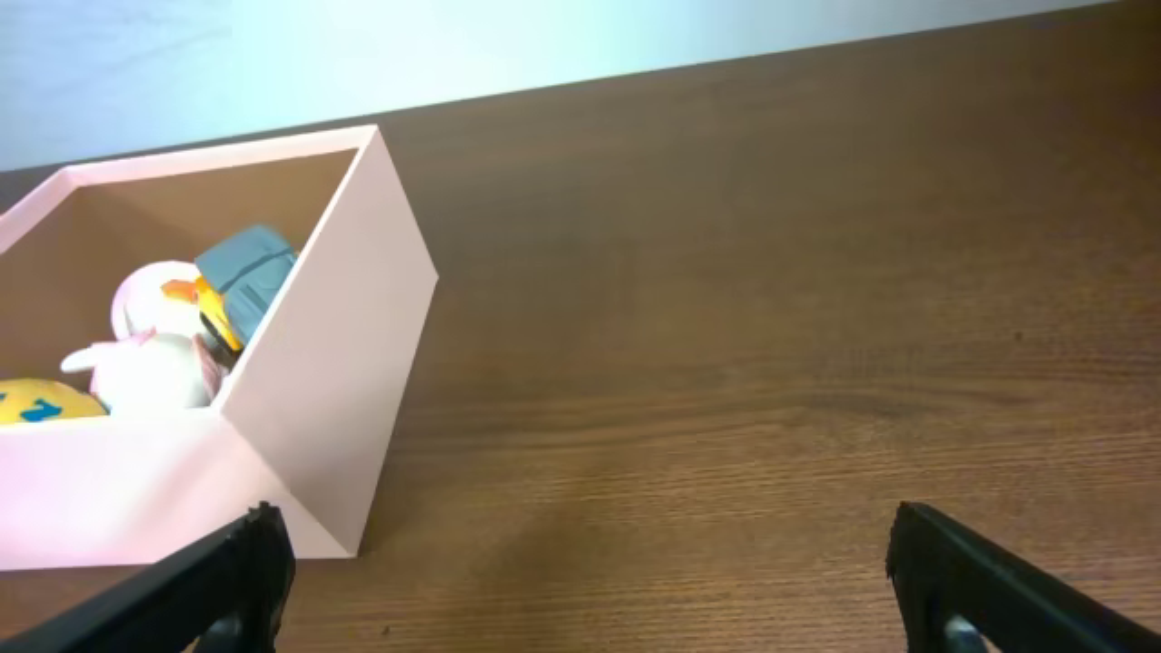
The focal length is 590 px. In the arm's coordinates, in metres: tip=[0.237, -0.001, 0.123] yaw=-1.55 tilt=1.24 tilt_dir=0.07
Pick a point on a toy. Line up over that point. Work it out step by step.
Toy: at (39, 399)
Where the gripper would land: below the image
Offset right in the image ≈ -0.241 m
Offset up in the image ≈ 0.109 m
Image right, in the arm's axes = (cos(yaw), sin(yaw)) = (cos(-1.55), sin(-1.55)) = (0.021, -1.000)
Image up, in the arm's axes = (-sin(yaw), cos(yaw)) = (1.000, 0.021)
Move = offset right × image right + offset up × image up = -0.241 × (0.021, -1.000) + 0.109 × (1.000, 0.021) = (0.104, 0.243) m
New position = tip + move = (0.237, -0.001) + (0.104, 0.243) = (0.341, 0.242) m
Length of the move = √(0.104² + 0.243²) = 0.264 m
Lined up to begin with (within 0.02 m)? 0.264 ≥ 0.02, so no
